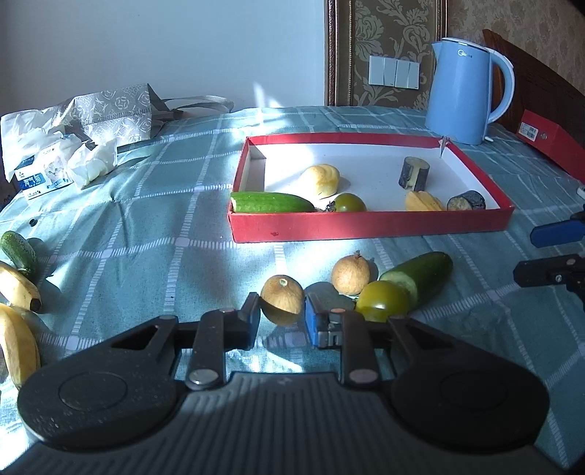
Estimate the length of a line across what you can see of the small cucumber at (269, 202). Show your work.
Actual size ≈ 7.2 cm
Opposite edges: (231, 202), (310, 202)
Apparent size = 310 − 231 = 79 px
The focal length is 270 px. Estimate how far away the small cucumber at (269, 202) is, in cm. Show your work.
Distance = focal length × actual size ÷ apparent size = 270 × 7.2 ÷ 79 = 24.6 cm
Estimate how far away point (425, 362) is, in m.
0.060
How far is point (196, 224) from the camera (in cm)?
26.6
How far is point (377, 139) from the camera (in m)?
0.372
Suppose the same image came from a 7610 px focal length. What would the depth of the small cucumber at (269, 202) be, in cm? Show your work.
Distance = focal length × actual size ÷ apparent size = 7610 × 7.2 ÷ 79 = 693.6 cm
